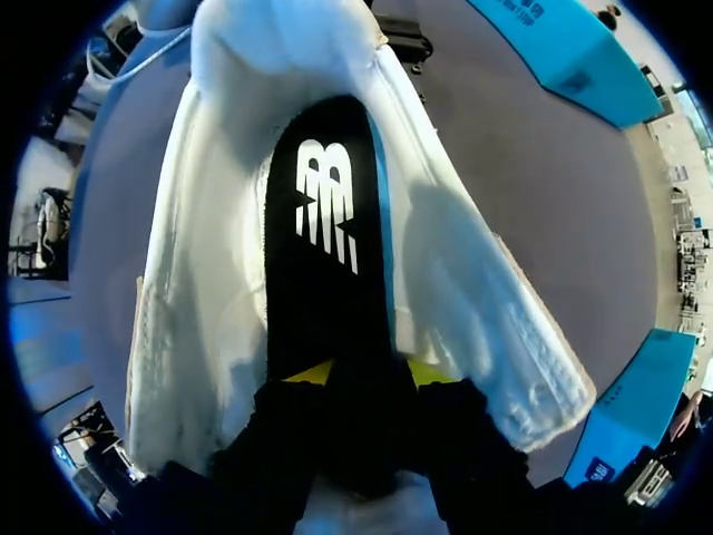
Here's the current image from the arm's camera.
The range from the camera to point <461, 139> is 140 millimeters.
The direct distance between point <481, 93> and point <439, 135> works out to 79 millimeters.
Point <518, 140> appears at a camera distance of 146 millimeters.
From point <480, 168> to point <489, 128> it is 44 millimeters.
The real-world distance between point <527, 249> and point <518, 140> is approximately 94 millimeters.
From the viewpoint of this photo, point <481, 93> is 143 millimeters away.
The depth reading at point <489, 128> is 143 millimeters.
